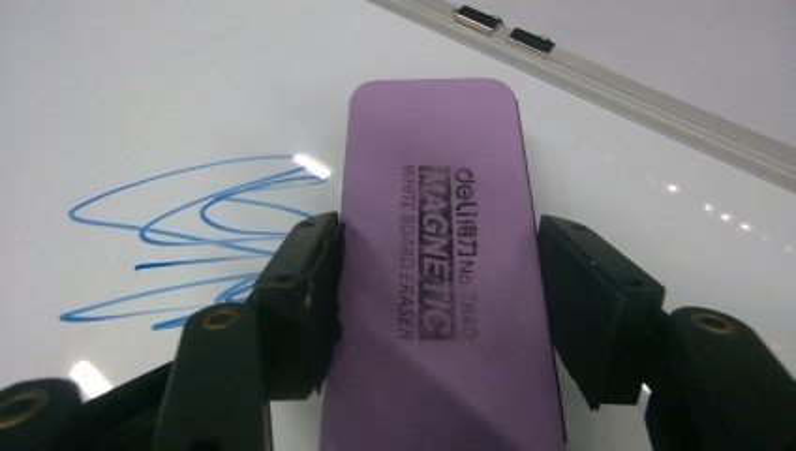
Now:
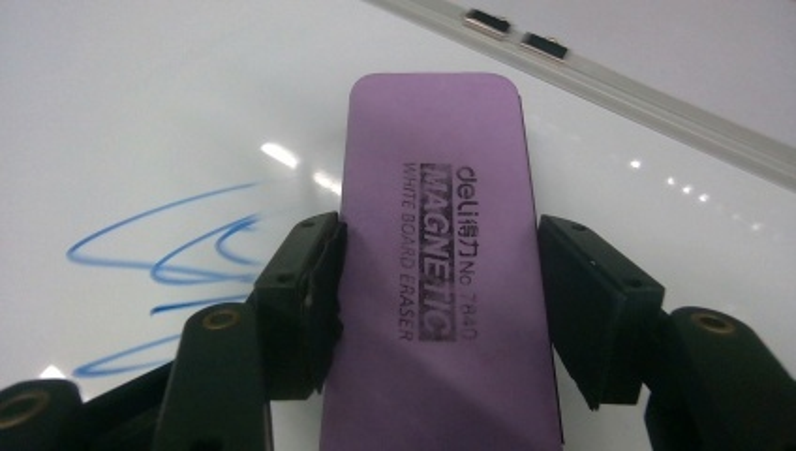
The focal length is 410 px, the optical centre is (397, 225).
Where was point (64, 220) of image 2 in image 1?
[67, 185]
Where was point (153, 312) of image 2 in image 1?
[137, 268]
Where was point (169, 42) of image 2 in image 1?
[179, 31]
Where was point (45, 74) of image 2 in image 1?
[67, 57]
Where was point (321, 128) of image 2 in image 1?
[310, 111]
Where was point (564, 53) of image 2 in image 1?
[550, 48]
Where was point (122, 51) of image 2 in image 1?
[136, 39]
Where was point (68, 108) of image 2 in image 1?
[83, 86]
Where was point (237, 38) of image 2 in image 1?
[241, 29]
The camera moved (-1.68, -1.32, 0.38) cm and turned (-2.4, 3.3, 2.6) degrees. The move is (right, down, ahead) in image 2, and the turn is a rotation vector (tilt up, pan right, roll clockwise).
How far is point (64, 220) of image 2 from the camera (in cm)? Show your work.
Match in image 1: (67, 185)
Lens distortion: small
Without the rotation = (67, 185) rotated by (2.4, -3.3, -2.6) degrees = (23, 182)
Parallax in x = 23 − 64 = -41 px
Pixels from centre = 23 − 397 = -374 px
Depth = (focal length × move right − pixels from centre × move ahead) / parallax = (410 × (-1.68) − (-374) × 0.38) / (-41) = (-688.8 − (-142.12)) / (-41) = -546.68 / (-41) = 13.3 cm
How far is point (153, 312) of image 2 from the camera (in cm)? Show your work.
Match in image 1: (137, 268)
Lens distortion: small
Without the rotation = (137, 268) rotated by (2.4, -3.3, -2.6) degrees = (106, 265)
Parallax in x = 106 − 153 = -47 px
Pixels from centre = 106 − 397 = -291 px
Depth = (focal length × move right − pixels from centre × move ahead) / parallax = (410 × (-1.68) − (-291) × 0.38) / (-47) = (-688.8 − (-110.58)) / (-47) = -578.22 / (-47) = 12.3 cm
